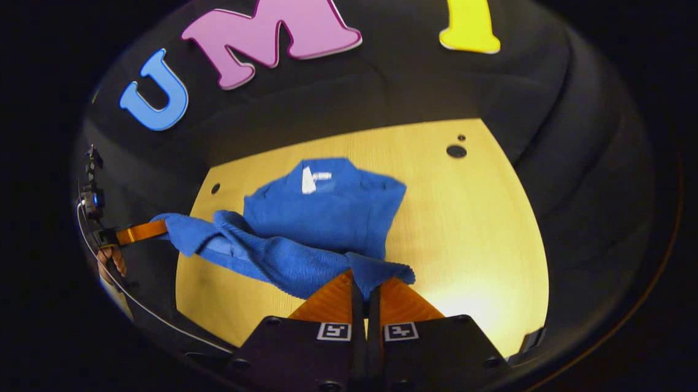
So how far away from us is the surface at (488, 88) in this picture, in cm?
35 centimeters

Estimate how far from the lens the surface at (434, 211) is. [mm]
377 millimeters

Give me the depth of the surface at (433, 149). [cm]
47 centimeters

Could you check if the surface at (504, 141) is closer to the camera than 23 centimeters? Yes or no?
No

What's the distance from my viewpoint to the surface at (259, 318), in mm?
327 millimeters

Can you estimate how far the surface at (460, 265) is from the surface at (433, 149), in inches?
13 inches

